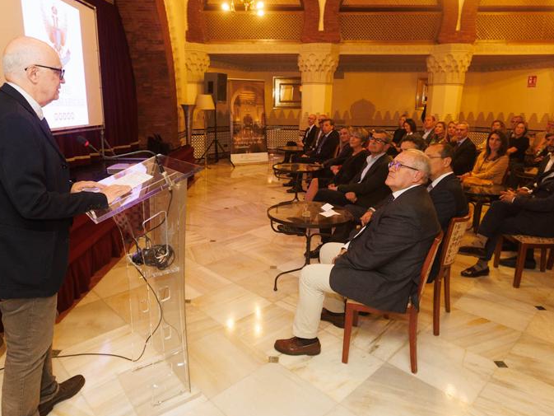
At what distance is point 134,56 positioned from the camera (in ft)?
23.8

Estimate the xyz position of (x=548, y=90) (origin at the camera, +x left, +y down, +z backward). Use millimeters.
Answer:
(-6909, -3024, -10164)

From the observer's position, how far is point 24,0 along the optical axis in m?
3.82

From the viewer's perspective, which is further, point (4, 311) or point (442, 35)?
point (442, 35)

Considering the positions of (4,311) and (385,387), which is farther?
(385,387)

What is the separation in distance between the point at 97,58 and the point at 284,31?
5093mm

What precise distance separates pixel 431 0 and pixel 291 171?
6437mm

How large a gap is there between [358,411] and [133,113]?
6.95 meters

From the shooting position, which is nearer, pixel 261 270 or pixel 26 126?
pixel 26 126

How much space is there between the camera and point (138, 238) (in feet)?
6.47

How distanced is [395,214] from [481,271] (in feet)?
7.10

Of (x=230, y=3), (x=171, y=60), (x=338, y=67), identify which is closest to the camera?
(x=171, y=60)

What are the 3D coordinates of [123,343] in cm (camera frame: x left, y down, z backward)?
(105, 92, -261)

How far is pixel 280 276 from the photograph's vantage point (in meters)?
3.70

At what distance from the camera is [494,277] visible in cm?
387

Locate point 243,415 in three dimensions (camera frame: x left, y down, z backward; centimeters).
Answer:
(18, 108, -206)

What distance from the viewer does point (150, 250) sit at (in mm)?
1977

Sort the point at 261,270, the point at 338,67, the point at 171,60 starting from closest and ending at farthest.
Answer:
the point at 261,270 → the point at 171,60 → the point at 338,67

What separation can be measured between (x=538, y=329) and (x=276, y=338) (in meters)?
1.95

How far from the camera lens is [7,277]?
1.46 m

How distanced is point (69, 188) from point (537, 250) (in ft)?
16.5

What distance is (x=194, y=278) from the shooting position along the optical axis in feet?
11.9

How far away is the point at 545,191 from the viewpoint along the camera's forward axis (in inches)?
145
